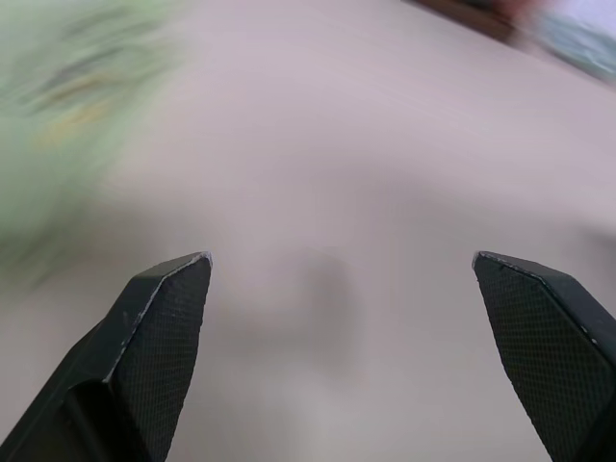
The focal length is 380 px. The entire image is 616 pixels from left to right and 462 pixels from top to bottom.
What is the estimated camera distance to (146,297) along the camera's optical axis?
68mm

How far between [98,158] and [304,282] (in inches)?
4.21

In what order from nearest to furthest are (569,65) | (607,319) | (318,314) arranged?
(607,319)
(318,314)
(569,65)

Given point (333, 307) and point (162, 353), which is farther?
point (333, 307)

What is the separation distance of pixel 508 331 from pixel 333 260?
9.3cm

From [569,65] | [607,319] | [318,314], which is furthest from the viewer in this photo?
[569,65]

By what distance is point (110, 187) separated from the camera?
0.161m

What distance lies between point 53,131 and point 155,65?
0.077 meters

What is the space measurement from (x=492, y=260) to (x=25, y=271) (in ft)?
0.473

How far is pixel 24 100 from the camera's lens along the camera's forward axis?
0.174 meters

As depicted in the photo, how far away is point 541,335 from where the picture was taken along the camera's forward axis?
73 millimetres

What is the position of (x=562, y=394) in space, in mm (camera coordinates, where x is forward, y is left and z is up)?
(67, -45, -29)

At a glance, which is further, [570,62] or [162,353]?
[570,62]

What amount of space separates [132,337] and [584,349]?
74mm

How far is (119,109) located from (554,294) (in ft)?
0.655

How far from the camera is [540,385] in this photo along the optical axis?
73 millimetres

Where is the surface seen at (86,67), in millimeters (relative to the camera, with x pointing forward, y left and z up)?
(201, 118, 88)

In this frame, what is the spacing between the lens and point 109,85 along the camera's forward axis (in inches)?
7.83

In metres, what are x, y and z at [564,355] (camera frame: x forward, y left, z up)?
(0.066, -0.045, -0.022)

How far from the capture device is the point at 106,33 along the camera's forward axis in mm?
224

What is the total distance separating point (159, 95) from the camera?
0.678 ft

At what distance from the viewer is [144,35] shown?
9.27 inches

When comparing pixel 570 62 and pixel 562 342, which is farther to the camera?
pixel 570 62
